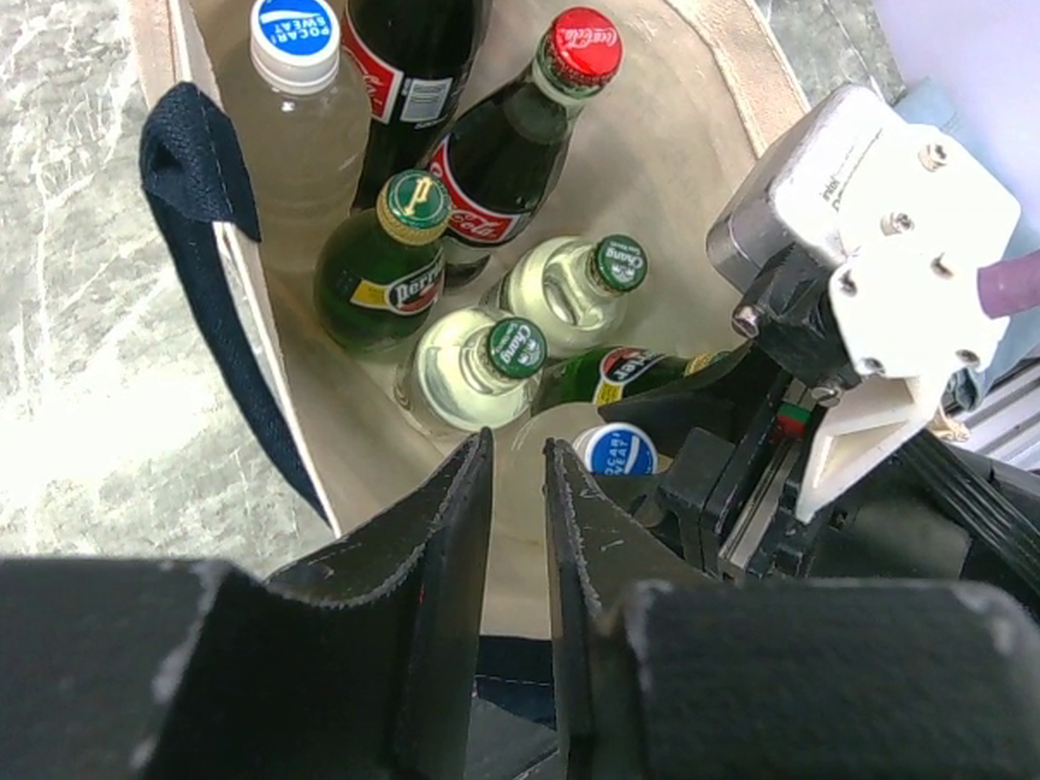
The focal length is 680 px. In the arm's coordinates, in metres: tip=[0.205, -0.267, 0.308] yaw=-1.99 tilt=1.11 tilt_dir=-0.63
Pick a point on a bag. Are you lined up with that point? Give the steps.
Bag: pixel (703, 95)
Going straight down, the gripper lands at: (353, 480)
Gap right in the image ~ 0.107 m
Gap up in the image ~ 0.158 m
Image right, in the arm's axes = (cos(yaw), sin(yaw)) = (cos(-1.99), sin(-1.99)) = (-0.407, -0.913)
Image up, in the arm's axes = (-sin(yaw), cos(yaw)) = (0.913, -0.407)
Move = gap right * image right + gap up * image up = 0.107 * (-0.407, -0.913) + 0.158 * (0.913, -0.407) = (0.101, -0.162) m
New position = tip + move = (0.205, -0.267) + (0.101, -0.162) = (0.306, -0.429) m
Length of the move = sqrt(0.101**2 + (-0.162)**2) = 0.191 m
Lined up (within 0.02 m)? 0.191 >= 0.02, so no
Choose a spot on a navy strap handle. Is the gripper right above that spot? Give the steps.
Navy strap handle: pixel (197, 186)
Going straight down, the gripper lands at: (353, 480)
Gap right in the image ~ -0.075 m
Gap up in the image ~ 0.070 m
Image right, in the arm's axes = (cos(yaw), sin(yaw)) = (cos(-1.99), sin(-1.99)) = (-0.407, -0.913)
Image up, in the arm's axes = (-sin(yaw), cos(yaw)) = (0.913, -0.407)
Move = gap right * image right + gap up * image up = -0.075 * (-0.407, -0.913) + 0.070 * (0.913, -0.407) = (0.094, 0.040) m
New position = tip + move = (0.205, -0.267) + (0.094, 0.040) = (0.299, -0.227) m
Length of the move = sqrt(0.094**2 + 0.040**2) = 0.102 m
Lined up (within 0.02 m)? 0.102 >= 0.02, so no
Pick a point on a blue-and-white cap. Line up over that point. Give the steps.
Blue-and-white cap: pixel (293, 23)
Going straight down, the gripper lands at: (353, 480)
Gap right in the image ~ -0.055 m
Gap up in the image ~ 0.152 m
Image right, in the arm's axes = (cos(yaw), sin(yaw)) = (cos(-1.99), sin(-1.99)) = (-0.407, -0.913)
Image up, in the arm's axes = (-sin(yaw), cos(yaw)) = (0.913, -0.407)
Move = gap right * image right + gap up * image up = -0.055 * (-0.407, -0.913) + 0.152 * (0.913, -0.407) = (0.161, -0.012) m
New position = tip + move = (0.205, -0.267) + (0.161, -0.012) = (0.366, -0.279) m
Length of the move = sqrt(0.161**2 + (-0.012)**2) = 0.161 m
Lined up to begin with (within 0.02 m)? 0.161 >= 0.02, so no
